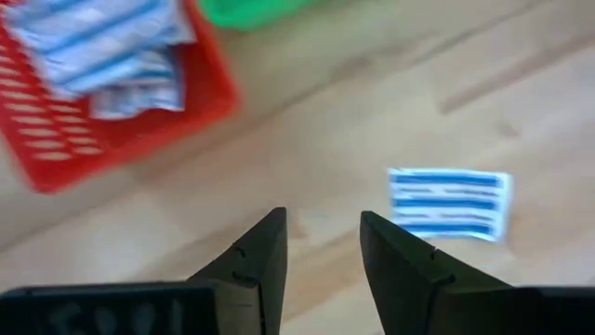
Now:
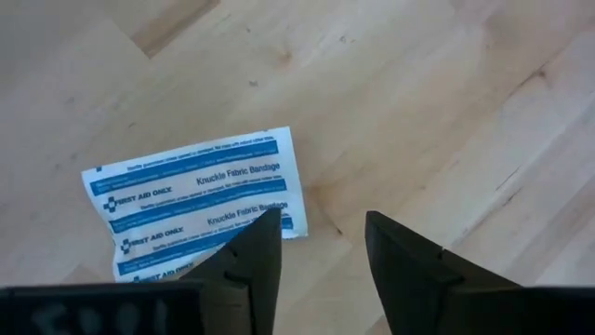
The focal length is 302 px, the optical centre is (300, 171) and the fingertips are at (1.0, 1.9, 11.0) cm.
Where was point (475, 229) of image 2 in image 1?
out of view
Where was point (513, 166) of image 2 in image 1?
out of view
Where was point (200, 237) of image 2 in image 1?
[436, 224]
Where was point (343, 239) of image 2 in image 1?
[509, 253]
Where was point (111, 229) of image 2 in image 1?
[392, 204]
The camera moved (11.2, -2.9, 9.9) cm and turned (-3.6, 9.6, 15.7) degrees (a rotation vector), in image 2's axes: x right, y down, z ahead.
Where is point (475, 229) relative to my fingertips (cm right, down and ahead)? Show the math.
Match in image 1: out of view, so can't triangulate
Estimated depth ≈ 18.0 cm
Right of the camera ≈ 10.6 cm
Down from the camera ≈ 3.5 cm
From the fingertips = (right, down, depth) − fingertips = (10.6, 3.5, 18.0) − (1.0, 1.9, 11.0) = (9.6, 1.6, 7.0) cm
Between the fingers? no
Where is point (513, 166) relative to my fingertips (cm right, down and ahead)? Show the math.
Match in image 1: out of view, so can't triangulate
Estimated depth ≈ 18.1 cm
Right of the camera ≈ 13.0 cm
Down from the camera ≈ -0.3 cm
From the fingertips = (right, down, depth) − fingertips = (13.0, -0.3, 18.1) − (1.0, 1.9, 11.0) = (12.0, -2.2, 7.1) cm
Between the fingers? no
